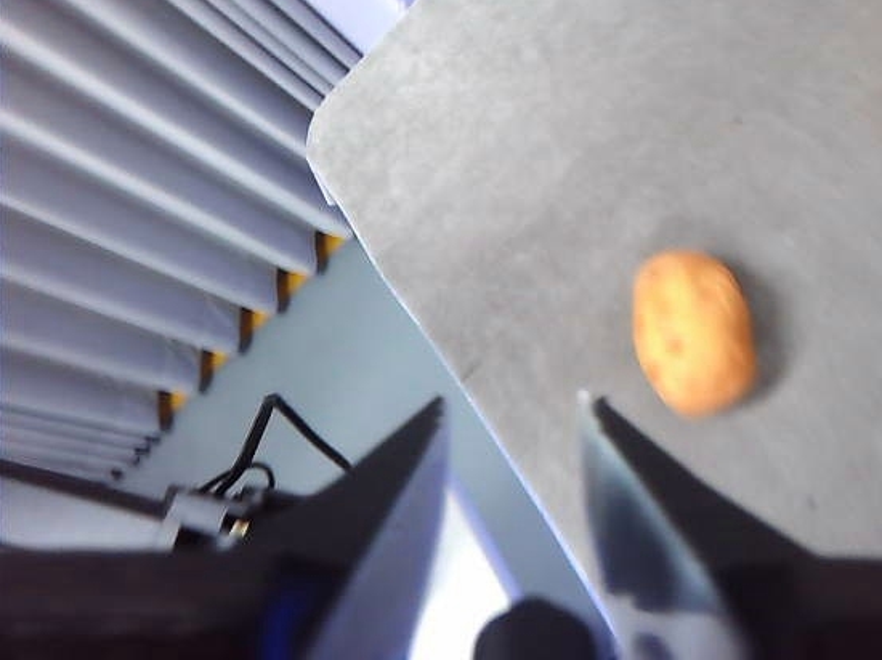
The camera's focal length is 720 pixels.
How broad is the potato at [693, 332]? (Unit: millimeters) 64 millimeters
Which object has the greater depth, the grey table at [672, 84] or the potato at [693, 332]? The grey table
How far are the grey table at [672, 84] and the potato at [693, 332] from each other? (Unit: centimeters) 20.5 centimeters
